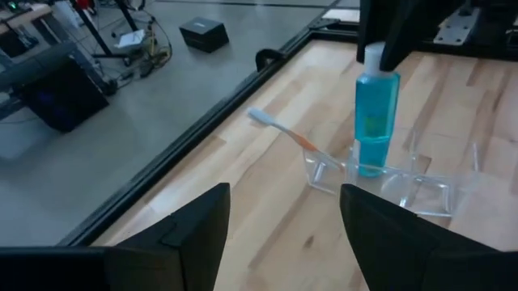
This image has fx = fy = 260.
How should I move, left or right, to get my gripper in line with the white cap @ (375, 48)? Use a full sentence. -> To line up with the white cap @ (375, 48), the gripper must shift right.
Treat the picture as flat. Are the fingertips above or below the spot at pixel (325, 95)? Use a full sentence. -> In the picture, the fingertips are below the spot at pixel (325, 95).
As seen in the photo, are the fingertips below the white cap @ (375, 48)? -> Yes.
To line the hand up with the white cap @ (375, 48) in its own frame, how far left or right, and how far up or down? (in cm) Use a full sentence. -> In the gripper frame, pointing the fingers straight at the white cap @ (375, 48) calls for a shift of 7.9 cm right and 5.9 cm up.
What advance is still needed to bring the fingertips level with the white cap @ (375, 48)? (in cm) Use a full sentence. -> To be level with the white cap @ (375, 48), the gripper must still advance 12.2 cm.
